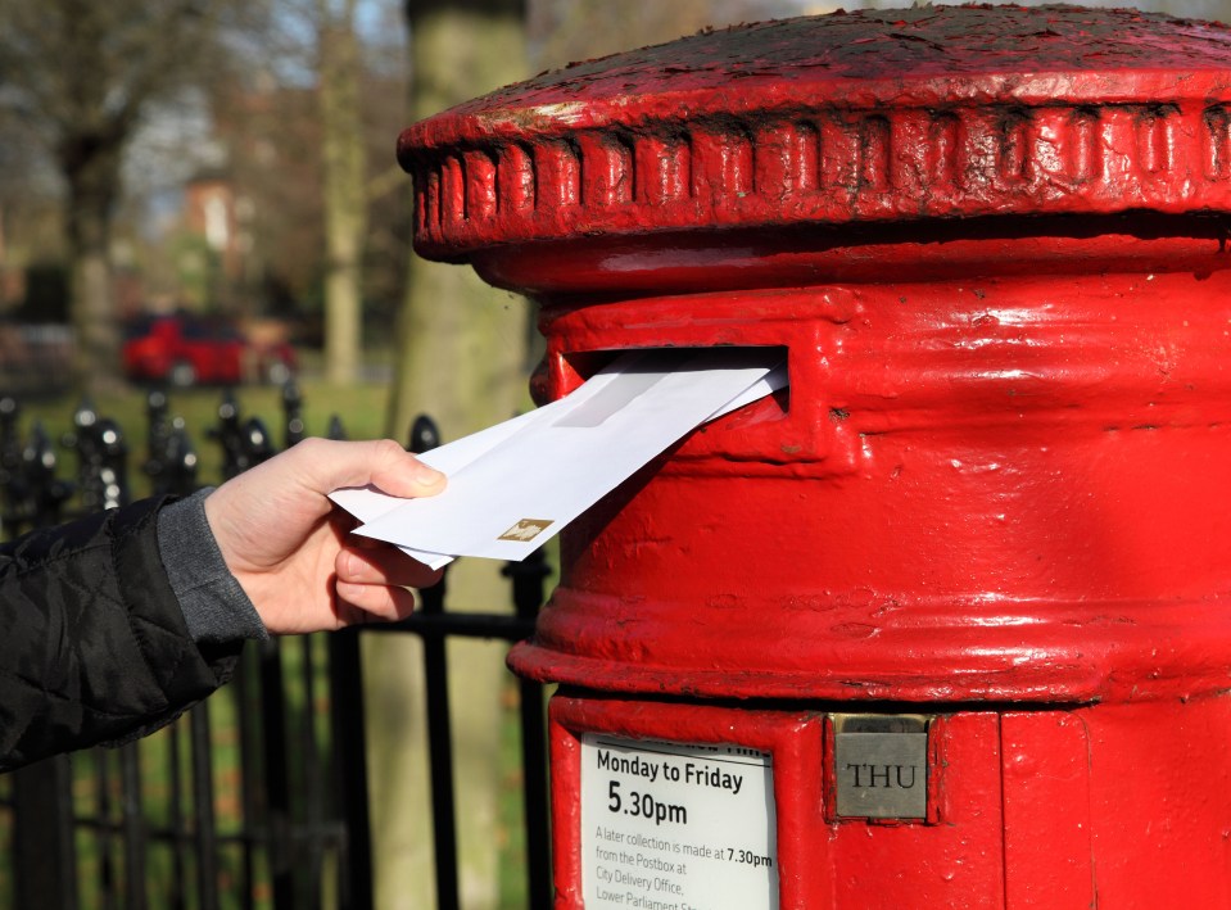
Between the white envelope seen at (562, 452) and the grey shirt cuff seen at (203, 575), what's the distance? Reply in plain English.
Between the white envelope seen at (562, 452) and the grey shirt cuff seen at (203, 575), the distance is 22.7 centimeters.
